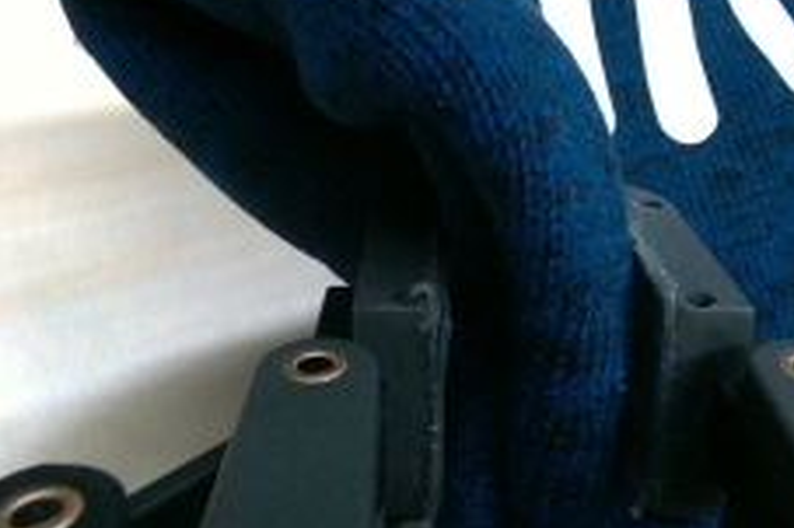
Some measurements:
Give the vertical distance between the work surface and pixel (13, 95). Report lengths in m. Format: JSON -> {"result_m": 0.000}
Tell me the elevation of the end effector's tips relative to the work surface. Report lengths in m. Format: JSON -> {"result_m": 0.090}
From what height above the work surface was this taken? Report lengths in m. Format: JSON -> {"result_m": 0.168}
